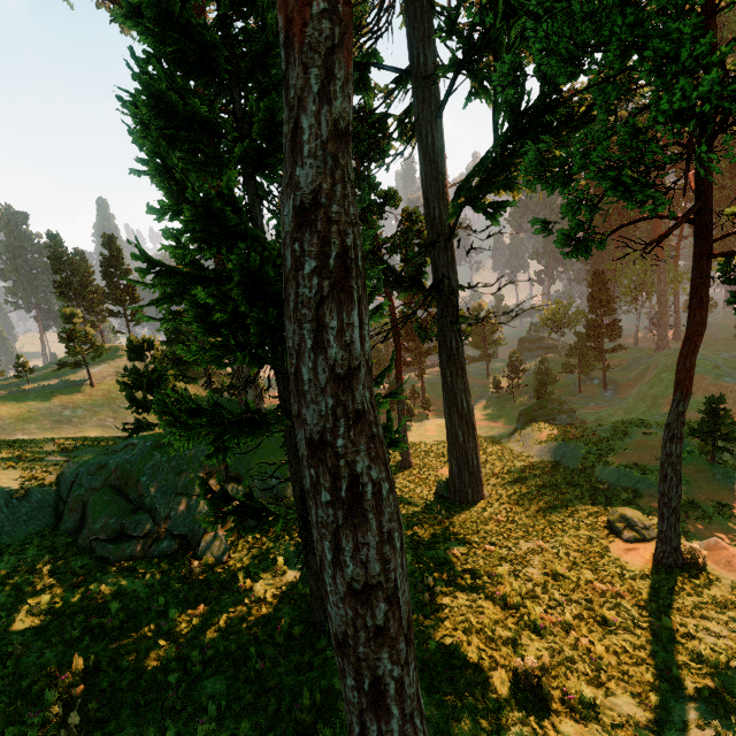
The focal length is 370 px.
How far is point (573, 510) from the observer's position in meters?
17.2

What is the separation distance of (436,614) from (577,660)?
3.08 metres

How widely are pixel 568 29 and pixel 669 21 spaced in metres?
3.09

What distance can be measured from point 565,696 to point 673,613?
5.99 metres

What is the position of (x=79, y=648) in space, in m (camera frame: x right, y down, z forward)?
(-6.47, 6.29, 8.27)

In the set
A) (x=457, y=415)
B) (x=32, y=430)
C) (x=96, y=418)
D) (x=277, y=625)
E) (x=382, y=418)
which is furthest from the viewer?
(x=382, y=418)

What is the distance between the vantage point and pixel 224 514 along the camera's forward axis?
815cm

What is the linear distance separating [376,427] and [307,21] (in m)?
3.58

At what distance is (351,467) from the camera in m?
3.49

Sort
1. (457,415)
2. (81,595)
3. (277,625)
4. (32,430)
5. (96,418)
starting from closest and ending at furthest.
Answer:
(277,625)
(81,595)
(457,415)
(32,430)
(96,418)

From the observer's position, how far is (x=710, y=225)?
999 cm

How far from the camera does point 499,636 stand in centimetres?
848

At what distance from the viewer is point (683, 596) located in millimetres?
11133

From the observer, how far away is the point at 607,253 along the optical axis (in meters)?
69.5

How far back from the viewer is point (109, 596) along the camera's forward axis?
1009 centimetres

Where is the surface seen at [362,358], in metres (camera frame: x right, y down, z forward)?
(-0.05, -0.09, 3.51)

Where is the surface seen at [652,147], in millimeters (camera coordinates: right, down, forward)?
(6363, -4923, 8227)

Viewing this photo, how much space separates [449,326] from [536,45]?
12.1 metres

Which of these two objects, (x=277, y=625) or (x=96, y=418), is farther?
(x=96, y=418)

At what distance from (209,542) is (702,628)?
1460 centimetres

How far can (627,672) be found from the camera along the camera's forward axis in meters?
7.86

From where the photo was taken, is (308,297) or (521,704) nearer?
(308,297)

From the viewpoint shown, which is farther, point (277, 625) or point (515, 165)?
point (515, 165)
